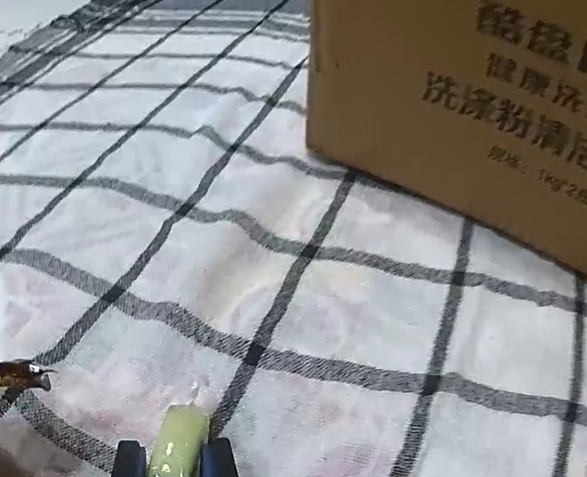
How far is the spot at pixel (184, 461) from me, looking through this camera?
Answer:
4.2in
How far is the spot at pixel (531, 15) from me, looking through this camera?
Answer:
5.9in
The spot at pixel (143, 268) — depth?
Answer:
7.3in
How much distance separates the camera from the spot at pixel (550, 279)?
Answer:
7.8in
what is distance of the spot at pixel (398, 382) to the camera
Answer:
6.2in
what is distance of the spot at pixel (281, 46) to the camera
Answer:
14.0in
depth of the spot at pixel (16, 3)
Answer:
20.0in
